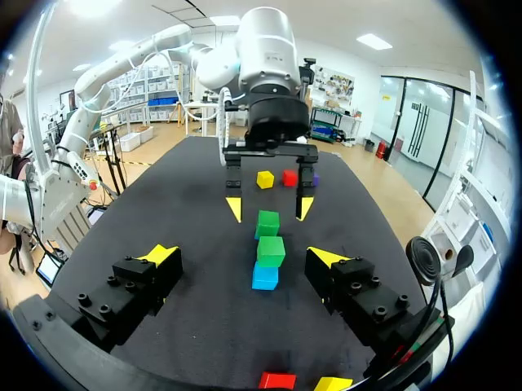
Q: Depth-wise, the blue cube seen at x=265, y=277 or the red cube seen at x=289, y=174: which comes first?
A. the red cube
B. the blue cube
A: B
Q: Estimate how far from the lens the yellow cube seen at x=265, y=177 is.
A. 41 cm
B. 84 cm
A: A
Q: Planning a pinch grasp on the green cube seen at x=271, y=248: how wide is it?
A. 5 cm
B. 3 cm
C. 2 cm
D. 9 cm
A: B
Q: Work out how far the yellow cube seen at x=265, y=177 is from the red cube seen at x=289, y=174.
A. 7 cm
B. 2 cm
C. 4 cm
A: A
